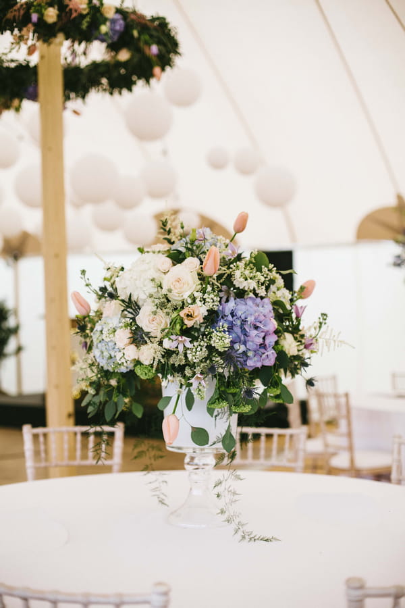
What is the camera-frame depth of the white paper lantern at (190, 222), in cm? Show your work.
Edges: (179, 220), (200, 220)
Physical size parallel to the image plane ≈ 19.0 cm
Size in the image = 200 - 179 = 21 px
Focal length ≈ 690 px
Distance = focal length × physical size / size in the image = 690 × 19.0 / 21 = 624.3 cm
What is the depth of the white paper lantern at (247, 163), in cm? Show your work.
Edges: (233, 162), (260, 162)
Physical size parallel to the image plane ≈ 24.8 cm
Size in the image = 260 - 233 = 27 px
Distance = focal length × physical size / size in the image = 690 × 24.8 / 27 = 633.8 cm
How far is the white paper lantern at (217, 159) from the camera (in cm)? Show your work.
Edges: (206, 159), (229, 159)
Physical size parallel to the image plane ≈ 21.5 cm
Size in the image = 229 - 206 = 23 px
Distance = focal length × physical size / size in the image = 690 × 21.5 / 23 = 645.0 cm
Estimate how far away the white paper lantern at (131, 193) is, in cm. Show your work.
Edges: (128, 176), (128, 209)
Physical size parallel to the image plane ≈ 28.0 cm
Size in the image = 209 - 176 = 33 px
Distance = focal length × physical size / size in the image = 690 × 28.0 / 33 = 585.5 cm
